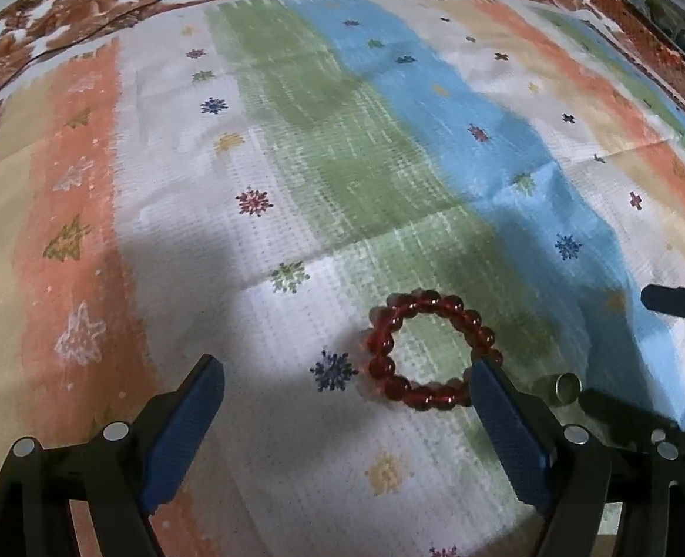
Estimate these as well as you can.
dist the striped cloth at (281, 114) to the surface at (365, 190) ... 10.1 cm
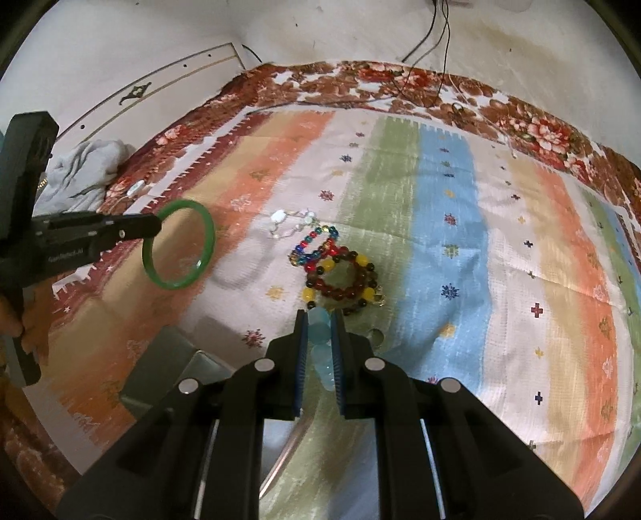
dist the grey box at (168, 360) to the striped cloth at (448, 239) ... 35.7 cm
